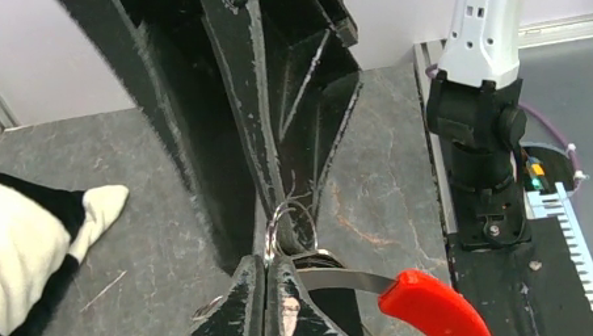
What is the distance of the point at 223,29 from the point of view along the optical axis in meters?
0.165

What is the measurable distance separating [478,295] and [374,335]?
4.19 inches

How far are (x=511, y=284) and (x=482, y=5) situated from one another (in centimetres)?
26.0

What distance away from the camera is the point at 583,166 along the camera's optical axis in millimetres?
638

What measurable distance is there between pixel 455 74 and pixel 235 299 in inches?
18.72

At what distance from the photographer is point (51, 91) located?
0.973 metres

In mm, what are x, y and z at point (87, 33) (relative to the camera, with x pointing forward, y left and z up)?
(181, 67, 43)

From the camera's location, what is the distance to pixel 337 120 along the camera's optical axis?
0.654 ft

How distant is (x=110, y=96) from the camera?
975mm

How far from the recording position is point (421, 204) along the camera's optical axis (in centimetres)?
65.0

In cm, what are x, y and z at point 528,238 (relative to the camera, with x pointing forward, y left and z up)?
(57.6, -23.2, -7.1)

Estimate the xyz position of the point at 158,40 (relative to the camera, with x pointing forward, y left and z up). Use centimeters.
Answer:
(18.3, 4.5, 4.1)

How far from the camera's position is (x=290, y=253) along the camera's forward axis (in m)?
0.164

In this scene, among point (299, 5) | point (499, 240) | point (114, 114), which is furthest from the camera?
point (114, 114)

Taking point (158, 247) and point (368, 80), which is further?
point (368, 80)

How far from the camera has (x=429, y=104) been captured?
1.859 ft

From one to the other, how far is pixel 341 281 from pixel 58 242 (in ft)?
1.826

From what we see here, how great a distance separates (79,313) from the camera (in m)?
0.633

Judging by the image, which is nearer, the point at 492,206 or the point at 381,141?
the point at 492,206

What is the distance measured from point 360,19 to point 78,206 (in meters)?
0.486

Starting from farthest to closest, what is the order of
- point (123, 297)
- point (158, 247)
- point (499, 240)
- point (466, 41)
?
1. point (158, 247)
2. point (123, 297)
3. point (499, 240)
4. point (466, 41)

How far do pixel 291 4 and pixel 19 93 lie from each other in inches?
36.48
